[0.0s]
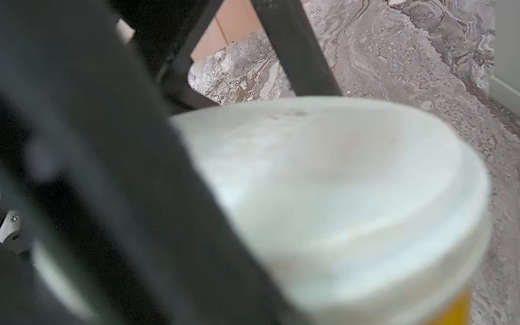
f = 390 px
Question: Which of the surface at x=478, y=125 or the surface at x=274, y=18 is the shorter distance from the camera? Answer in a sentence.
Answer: The surface at x=478, y=125 and the surface at x=274, y=18 differ in depth, and the closer of them is the surface at x=274, y=18.

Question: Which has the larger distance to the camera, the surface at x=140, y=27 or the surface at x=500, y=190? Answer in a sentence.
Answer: Between the surface at x=140, y=27 and the surface at x=500, y=190, the greater distance from the camera belongs to the surface at x=500, y=190.

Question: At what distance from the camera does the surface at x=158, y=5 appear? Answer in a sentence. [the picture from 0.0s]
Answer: The range from the camera to the surface at x=158, y=5 is 0.103 metres.

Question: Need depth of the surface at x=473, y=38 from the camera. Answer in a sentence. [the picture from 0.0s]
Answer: From the look of it, the surface at x=473, y=38 is 0.351 metres from the camera.

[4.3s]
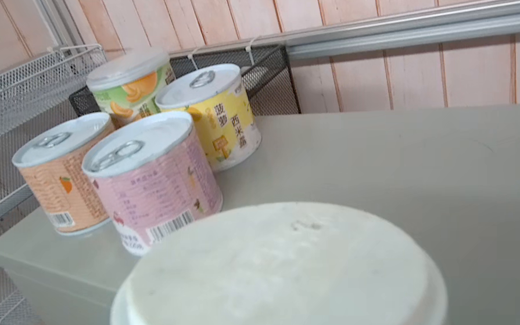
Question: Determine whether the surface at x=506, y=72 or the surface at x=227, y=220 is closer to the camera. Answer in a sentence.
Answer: Of the two, the surface at x=506, y=72 and the surface at x=227, y=220, the one nearest the camera is the surface at x=227, y=220.

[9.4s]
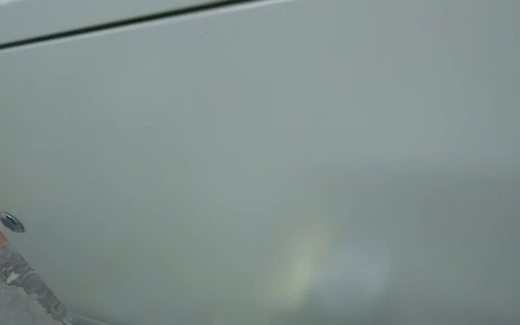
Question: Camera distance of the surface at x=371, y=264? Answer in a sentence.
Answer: The camera sees the surface at x=371, y=264 at a depth of 0.216 metres.

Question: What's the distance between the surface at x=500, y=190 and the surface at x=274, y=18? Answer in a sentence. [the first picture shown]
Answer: Taking depth into account, the surface at x=500, y=190 and the surface at x=274, y=18 are 0.228 metres apart.

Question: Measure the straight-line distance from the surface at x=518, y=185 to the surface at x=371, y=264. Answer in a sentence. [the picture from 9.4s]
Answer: A straight line from the surface at x=518, y=185 to the surface at x=371, y=264 would be 0.089 metres long.

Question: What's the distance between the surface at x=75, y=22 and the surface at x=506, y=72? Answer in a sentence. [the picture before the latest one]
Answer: In the real scene, the surface at x=75, y=22 and the surface at x=506, y=72 are separated by 0.697 metres, point to point.

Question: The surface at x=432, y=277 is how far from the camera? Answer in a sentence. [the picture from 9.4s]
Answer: The photo places the surface at x=432, y=277 at a depth of 0.202 metres.

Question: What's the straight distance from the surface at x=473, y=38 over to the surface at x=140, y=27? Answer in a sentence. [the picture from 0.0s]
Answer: The surface at x=140, y=27 lies at a distance from the surface at x=473, y=38 of about 0.348 metres.

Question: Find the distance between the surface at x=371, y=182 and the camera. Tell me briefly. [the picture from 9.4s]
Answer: The depth at the surface at x=371, y=182 is 0.181 metres.

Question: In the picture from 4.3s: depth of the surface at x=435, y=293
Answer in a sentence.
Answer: Seen from the camera, the surface at x=435, y=293 lies at a depth of 0.066 metres.

